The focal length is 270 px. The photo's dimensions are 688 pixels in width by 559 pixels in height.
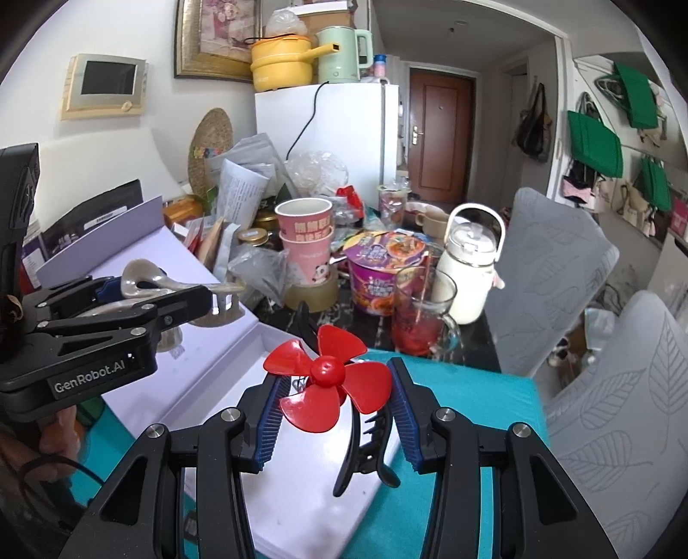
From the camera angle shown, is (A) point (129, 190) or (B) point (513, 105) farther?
(B) point (513, 105)

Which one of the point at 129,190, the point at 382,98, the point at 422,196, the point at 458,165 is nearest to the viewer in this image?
the point at 129,190

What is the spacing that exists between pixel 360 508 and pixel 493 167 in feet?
10.80

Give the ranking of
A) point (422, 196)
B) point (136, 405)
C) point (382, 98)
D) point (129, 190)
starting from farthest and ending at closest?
point (422, 196) > point (382, 98) > point (129, 190) > point (136, 405)

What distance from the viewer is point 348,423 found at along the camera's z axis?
27.7 centimetres

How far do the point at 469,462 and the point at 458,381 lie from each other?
0.29 metres

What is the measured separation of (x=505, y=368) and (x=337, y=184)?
24.37 inches

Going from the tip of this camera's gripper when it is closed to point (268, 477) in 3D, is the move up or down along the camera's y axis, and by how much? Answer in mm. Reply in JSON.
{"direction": "down", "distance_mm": 157}

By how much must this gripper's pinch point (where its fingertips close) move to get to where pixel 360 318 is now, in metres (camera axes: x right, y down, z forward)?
(0.036, 0.006, 0.315)

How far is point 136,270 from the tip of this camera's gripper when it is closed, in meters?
0.15

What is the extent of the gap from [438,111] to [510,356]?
3.51 m

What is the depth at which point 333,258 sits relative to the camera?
456mm

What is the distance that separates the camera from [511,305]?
0.58m

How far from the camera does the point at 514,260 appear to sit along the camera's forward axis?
0.62 meters

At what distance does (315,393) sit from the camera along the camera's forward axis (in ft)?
0.32

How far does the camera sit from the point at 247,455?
62 millimetres

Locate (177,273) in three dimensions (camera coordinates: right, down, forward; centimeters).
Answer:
(-21.8, -2.7, 31.3)

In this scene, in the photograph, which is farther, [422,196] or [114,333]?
[422,196]

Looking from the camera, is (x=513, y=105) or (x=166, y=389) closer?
(x=166, y=389)

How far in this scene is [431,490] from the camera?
0.21m

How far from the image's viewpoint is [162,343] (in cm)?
12.9

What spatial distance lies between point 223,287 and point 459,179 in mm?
3878

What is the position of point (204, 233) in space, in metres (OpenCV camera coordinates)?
(-0.222, -0.099, 0.393)

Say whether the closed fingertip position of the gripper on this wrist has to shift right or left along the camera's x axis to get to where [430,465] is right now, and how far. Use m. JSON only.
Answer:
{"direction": "right", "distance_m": 0.025}

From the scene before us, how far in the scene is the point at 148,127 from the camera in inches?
16.83

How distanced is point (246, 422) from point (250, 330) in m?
0.27

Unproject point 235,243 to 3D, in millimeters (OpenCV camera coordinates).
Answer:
(-155, -76, 376)
